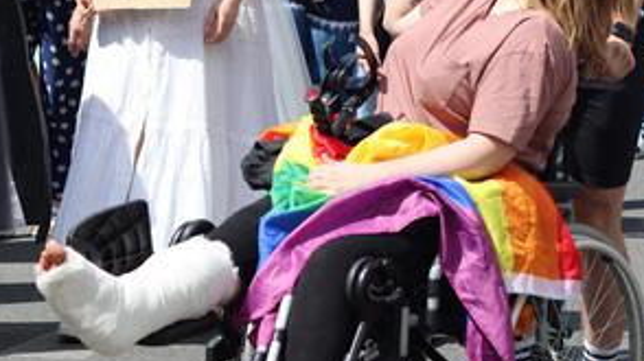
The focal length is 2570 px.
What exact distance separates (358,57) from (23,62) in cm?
282

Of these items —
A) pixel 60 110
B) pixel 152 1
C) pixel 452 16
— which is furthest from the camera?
pixel 60 110

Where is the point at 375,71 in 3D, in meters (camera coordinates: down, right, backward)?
(-0.25, 0.12, -5.83)

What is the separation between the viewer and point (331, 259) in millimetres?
5274

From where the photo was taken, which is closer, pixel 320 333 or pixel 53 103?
pixel 320 333

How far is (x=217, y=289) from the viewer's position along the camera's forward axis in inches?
213

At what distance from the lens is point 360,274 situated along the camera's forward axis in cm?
522

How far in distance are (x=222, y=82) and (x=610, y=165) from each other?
1.84 meters

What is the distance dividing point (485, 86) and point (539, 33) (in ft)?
0.59

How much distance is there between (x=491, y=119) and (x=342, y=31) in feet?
13.8

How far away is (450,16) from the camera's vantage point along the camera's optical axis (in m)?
6.01

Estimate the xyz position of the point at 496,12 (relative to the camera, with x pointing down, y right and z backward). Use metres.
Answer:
(-0.39, 0.41, -5.98)

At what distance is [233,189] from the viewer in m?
8.57

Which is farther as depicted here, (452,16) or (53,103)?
(53,103)

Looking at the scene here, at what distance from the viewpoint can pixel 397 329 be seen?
536 cm

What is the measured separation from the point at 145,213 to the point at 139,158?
9.32ft

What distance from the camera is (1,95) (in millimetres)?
2731

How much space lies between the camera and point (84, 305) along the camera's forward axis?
5034 mm

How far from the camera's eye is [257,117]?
8612 millimetres

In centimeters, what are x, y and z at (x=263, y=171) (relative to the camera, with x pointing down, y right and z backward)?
(-2, -13, -584)

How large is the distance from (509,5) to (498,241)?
0.75 meters

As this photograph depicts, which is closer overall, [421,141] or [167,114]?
[421,141]

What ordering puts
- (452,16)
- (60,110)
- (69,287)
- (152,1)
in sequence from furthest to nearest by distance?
(60,110) → (152,1) → (452,16) → (69,287)
